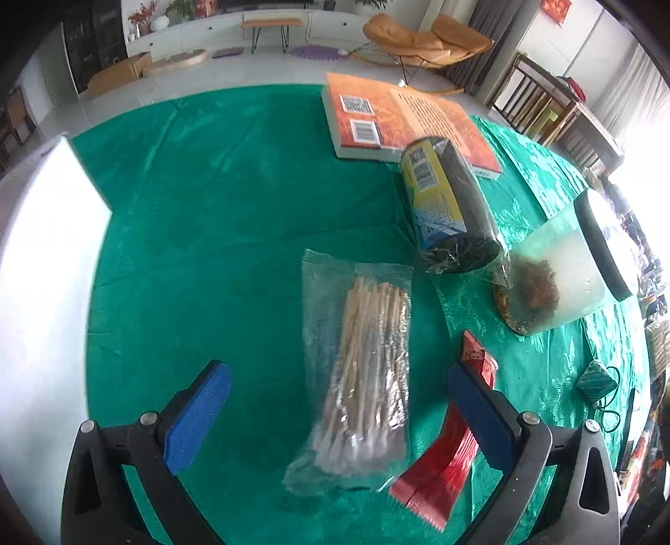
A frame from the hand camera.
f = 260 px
Prompt: Which is more close to camera, the point at (418, 263) or the point at (143, 439)?
[A] the point at (143, 439) [B] the point at (418, 263)
Response: [A] the point at (143, 439)

Prompt: Please report how much more distance separates the camera from the point at (457, 86) than from the point at (160, 286).
[A] 148.9 centimeters [B] 210.2 centimeters
Response: [A] 148.9 centimeters

Prompt: Order the point at (245, 112) and the point at (334, 299) by distance to the camera: which is closest?
[A] the point at (245, 112) [B] the point at (334, 299)
Response: [B] the point at (334, 299)

Prompt: How far is the point at (193, 179) from where the picture was taken?
[A] 2.6 centimeters [B] 5.0 centimeters [C] 9.7 centimeters [D] 18.8 centimeters
Response: [D] 18.8 centimeters

